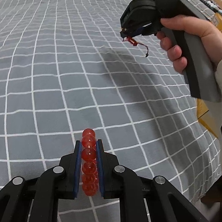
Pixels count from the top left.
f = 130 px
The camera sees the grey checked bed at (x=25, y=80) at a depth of 7.4 in.
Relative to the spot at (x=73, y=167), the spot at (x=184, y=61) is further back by 2.5 in.
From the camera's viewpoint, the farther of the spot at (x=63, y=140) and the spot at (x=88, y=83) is the spot at (x=88, y=83).
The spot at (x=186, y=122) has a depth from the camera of 10.3 in.
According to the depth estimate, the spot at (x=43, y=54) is 9.3 in from the camera.
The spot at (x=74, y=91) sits 8.2 in from the camera.
